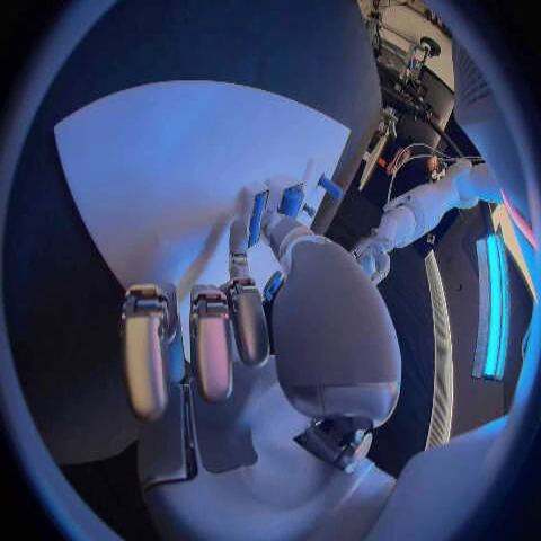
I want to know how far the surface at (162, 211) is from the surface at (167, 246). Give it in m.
0.023 metres
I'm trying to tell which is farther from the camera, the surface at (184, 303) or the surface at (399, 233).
the surface at (399, 233)
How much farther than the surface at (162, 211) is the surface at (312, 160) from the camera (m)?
0.111 metres
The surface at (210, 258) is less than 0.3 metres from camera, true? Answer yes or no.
yes
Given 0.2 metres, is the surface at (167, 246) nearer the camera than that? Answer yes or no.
yes
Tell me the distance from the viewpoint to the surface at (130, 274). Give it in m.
0.077 metres
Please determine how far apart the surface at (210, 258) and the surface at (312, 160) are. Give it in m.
0.173 metres
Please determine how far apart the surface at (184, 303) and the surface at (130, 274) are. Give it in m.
0.072 metres
